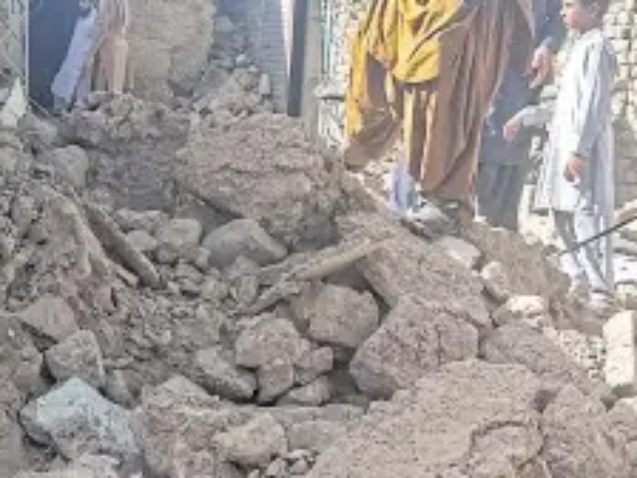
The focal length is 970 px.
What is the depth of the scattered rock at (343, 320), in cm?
288.1
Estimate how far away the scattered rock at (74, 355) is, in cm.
267.2
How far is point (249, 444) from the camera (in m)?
2.22
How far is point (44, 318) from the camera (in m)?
2.77
